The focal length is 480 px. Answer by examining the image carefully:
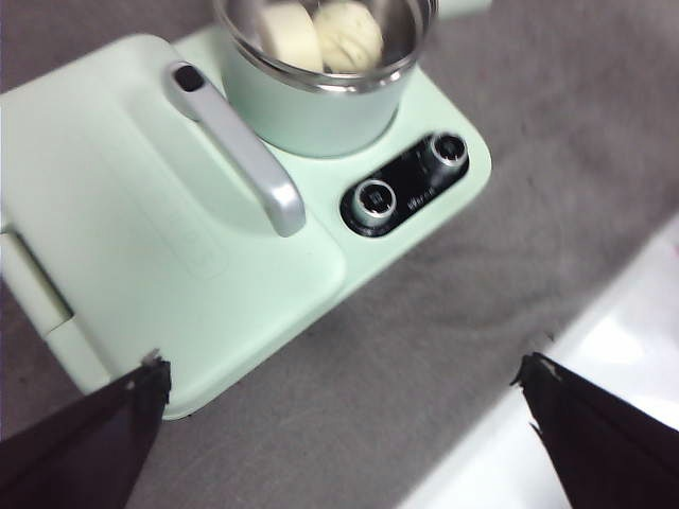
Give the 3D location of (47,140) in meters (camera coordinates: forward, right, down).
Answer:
(0.332, -0.206, -0.079)

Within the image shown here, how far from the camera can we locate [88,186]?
32.6 centimetres

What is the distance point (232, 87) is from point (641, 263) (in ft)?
1.405

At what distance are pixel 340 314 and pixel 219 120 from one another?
0.624 ft

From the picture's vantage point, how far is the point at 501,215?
484mm

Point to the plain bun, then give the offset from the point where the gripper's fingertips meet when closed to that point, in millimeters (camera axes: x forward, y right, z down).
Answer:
[288,31], offset (226, -44, -191)

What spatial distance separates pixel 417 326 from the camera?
0.428m

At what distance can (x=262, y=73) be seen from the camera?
1.066 feet

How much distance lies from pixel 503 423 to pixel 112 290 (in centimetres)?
32.3

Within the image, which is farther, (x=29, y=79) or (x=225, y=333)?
(x=29, y=79)

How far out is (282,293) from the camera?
0.321 metres

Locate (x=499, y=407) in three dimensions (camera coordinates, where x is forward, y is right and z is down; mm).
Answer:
(415, 130, 131)

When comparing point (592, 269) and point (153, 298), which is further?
point (592, 269)

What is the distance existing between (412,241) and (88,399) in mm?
314

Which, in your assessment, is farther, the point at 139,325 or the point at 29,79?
the point at 29,79

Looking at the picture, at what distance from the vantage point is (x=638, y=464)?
8.0cm

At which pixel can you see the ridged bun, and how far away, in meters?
(349, 33), 0.365 meters

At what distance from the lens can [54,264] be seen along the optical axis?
1.009 feet

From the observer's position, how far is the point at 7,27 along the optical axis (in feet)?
1.500
